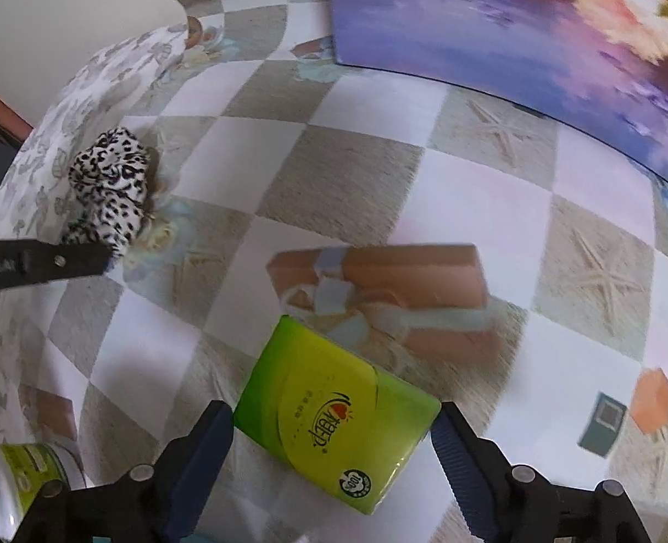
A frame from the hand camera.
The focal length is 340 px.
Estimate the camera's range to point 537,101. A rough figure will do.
Point 537,101 sits about 15 centimetres away.
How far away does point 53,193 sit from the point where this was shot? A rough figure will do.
The camera is 24 centimetres from point 53,193.
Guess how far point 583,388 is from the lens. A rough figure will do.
11 centimetres or so.
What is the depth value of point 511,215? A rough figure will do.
It's about 14 centimetres away.
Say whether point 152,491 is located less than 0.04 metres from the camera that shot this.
No.
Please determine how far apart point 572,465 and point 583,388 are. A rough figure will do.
Looks like 3 centimetres.
